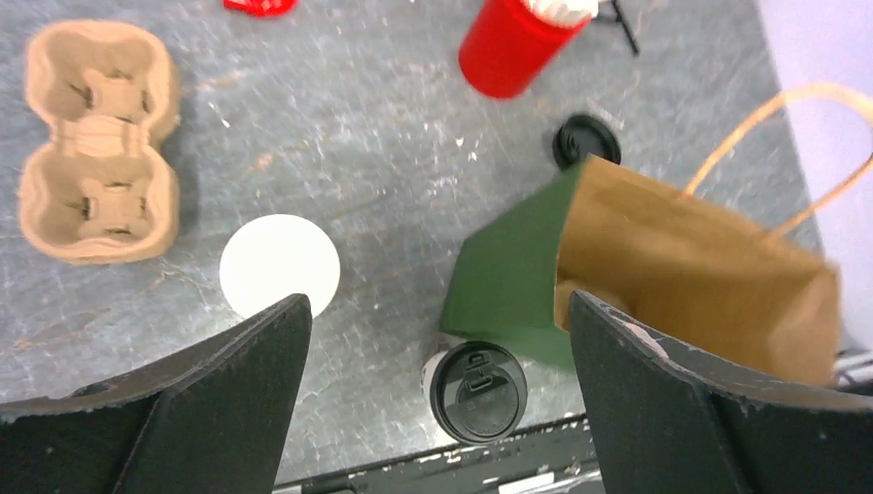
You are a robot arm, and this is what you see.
**Question:** Is the brown paper bag located at column 690, row 268 less than 20 inches from the gripper's fingertips?
**Answer:** yes

**Question:** In gripper-forward terms, how far away is the brown pulp carrier located at column 98, row 144 from the tips? Round it. Tell me briefly.
**Answer:** Approx. 9 inches.

**Question:** Where is the brown pulp carrier located at column 98, row 144 left-right relative to the gripper fingers, and how far? Round it. Tell me briefly.
**Answer:** Should be 11 inches to the left.

